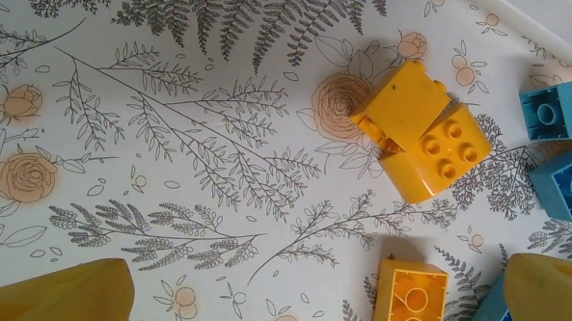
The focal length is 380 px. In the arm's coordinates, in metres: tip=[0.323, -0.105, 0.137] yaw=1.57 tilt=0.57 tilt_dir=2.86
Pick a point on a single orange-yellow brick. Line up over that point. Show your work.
Single orange-yellow brick: pixel (411, 308)
Where the gripper would land: (279, 215)
Offset right in the image ≈ 0.068 m
Offset up in the image ≈ -0.050 m
Image right, in the arm's axes = (cos(yaw), sin(yaw)) = (cos(1.57), sin(1.57)) = (0.001, 1.000)
Image up, in the arm's axes = (-sin(yaw), cos(yaw)) = (-1.000, 0.001)
Move = offset right × image right + offset up × image up = 0.068 × (0.001, 1.000) + (-0.050) × (-1.000, 0.001) = (0.050, 0.068) m
Target = tip + move = (0.323, -0.105) + (0.050, 0.068) = (0.373, -0.037) m
Length of the move = √(0.050² + 0.068²) = 0.084 m
Lined up before moving (within 0.02 m)? 0.084 ≥ 0.02, so no
